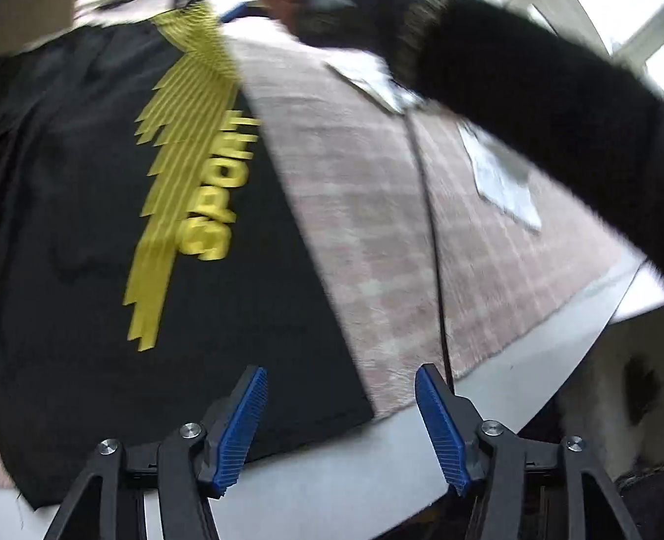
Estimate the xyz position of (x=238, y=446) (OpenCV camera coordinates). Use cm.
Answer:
(-3.0, 5.4, 7.9)

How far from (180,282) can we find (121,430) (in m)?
0.09

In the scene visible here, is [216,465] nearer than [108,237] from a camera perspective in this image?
Yes

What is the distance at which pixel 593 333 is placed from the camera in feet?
0.94

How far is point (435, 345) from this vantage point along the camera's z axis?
18.8 centimetres

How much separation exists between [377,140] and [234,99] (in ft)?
0.44

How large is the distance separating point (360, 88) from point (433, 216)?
0.17m

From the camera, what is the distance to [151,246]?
149 millimetres

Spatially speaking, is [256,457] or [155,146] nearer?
[256,457]

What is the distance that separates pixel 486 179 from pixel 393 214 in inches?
6.46

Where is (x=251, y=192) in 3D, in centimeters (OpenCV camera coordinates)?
(-5.2, -5.1, 18.7)

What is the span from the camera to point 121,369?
11.8 centimetres

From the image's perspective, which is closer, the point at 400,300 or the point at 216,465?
the point at 216,465

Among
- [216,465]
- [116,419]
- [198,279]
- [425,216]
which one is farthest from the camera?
[425,216]

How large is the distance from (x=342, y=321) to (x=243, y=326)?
0.06 meters

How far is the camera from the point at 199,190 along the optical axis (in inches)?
6.83

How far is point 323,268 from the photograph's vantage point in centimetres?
18.2

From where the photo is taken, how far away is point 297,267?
176mm

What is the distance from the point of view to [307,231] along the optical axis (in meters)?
0.19

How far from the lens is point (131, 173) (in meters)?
0.16

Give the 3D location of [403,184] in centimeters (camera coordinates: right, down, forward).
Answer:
(6.0, -7.3, 24.3)

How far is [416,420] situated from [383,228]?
132 mm

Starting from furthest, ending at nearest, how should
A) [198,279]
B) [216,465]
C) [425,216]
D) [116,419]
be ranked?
[425,216] > [198,279] > [116,419] > [216,465]
